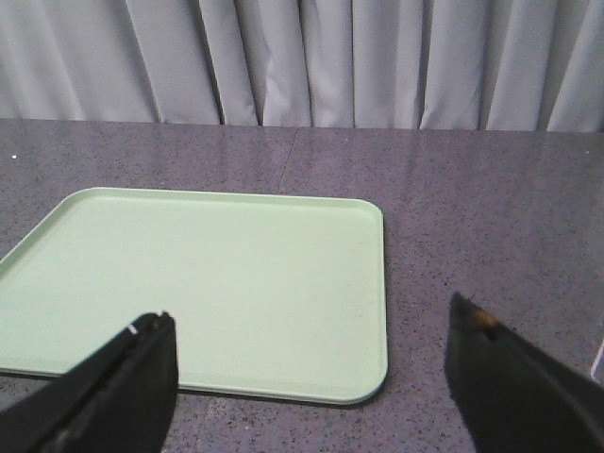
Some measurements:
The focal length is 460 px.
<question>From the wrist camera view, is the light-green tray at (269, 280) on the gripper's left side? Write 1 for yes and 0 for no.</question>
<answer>1</answer>
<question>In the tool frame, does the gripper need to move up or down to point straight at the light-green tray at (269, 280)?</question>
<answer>Down.</answer>
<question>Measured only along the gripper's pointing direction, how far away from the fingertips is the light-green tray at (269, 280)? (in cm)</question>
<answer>28.9 cm.</answer>
